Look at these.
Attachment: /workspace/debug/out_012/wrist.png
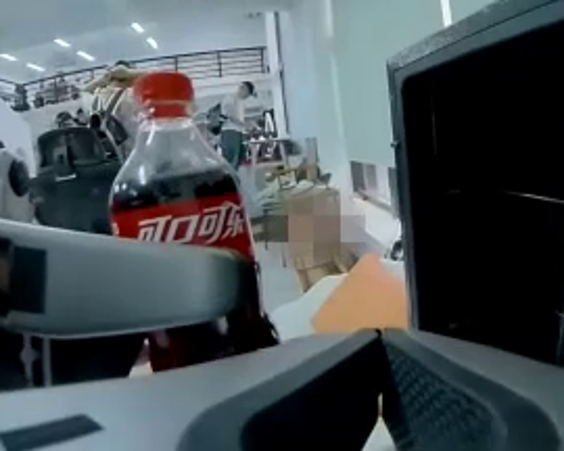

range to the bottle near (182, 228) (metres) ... 0.12
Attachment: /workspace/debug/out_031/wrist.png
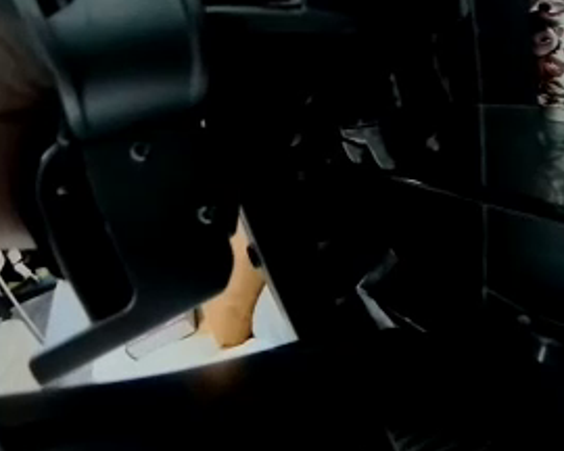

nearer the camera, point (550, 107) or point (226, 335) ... point (550, 107)
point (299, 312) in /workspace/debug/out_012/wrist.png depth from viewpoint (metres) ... 1.32
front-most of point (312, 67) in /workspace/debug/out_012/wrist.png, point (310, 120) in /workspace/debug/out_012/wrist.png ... point (312, 67) in /workspace/debug/out_012/wrist.png
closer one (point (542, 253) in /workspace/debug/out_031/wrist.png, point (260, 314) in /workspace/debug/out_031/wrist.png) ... point (542, 253) in /workspace/debug/out_031/wrist.png
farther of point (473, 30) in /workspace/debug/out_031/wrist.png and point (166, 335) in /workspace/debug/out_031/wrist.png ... point (166, 335) in /workspace/debug/out_031/wrist.png
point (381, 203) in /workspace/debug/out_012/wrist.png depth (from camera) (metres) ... 2.20
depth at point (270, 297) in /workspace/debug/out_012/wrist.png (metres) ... 2.16
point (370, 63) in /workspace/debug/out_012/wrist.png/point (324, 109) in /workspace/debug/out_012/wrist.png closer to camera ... point (370, 63) in /workspace/debug/out_012/wrist.png
